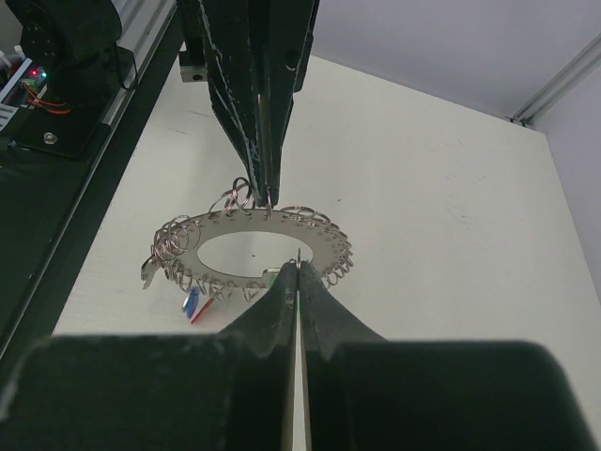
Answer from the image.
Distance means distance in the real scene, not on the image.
**Can you measure point column 326, row 132 to point column 294, row 194? A rough figure will do.**
It comes to 131 millimeters.

**Between point column 402, row 69 and point column 294, row 194, which is further from where the shot was taken?**
Point column 402, row 69 is more distant.

**Is point column 326, row 132 nearer the camera than point column 139, row 112 is? Write 1 for yes and 0 for no.**
0

**What's the distance from my viewpoint to point column 72, row 218? A rough figure will do.**
Depth: 392 millimeters.

